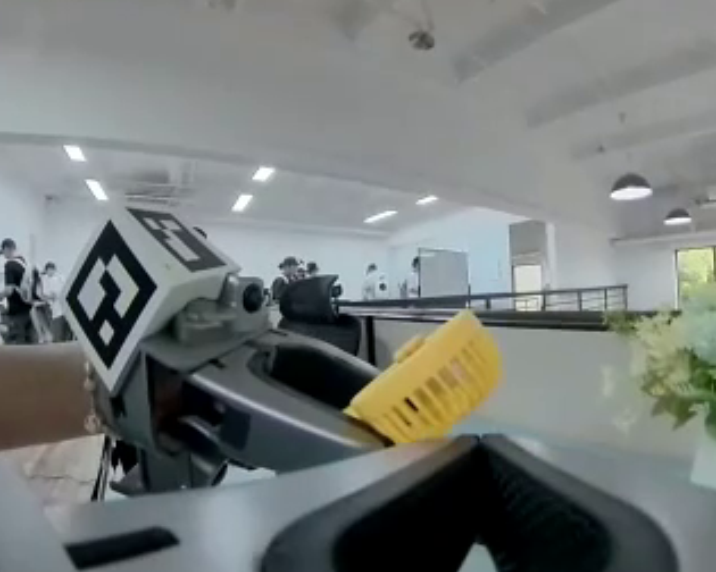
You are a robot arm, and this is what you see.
[INFO] lens-to-point at (310, 128) distance: 10.1 feet
[INFO] range to the point at (539, 137): 13.6 feet
[INFO] the point at (383, 239) observed depth: 18.0 feet
[INFO] the point at (383, 334) or the point at (544, 44) in front: the point at (383, 334)
[INFO] camera range to the point at (221, 427): 0.5 feet
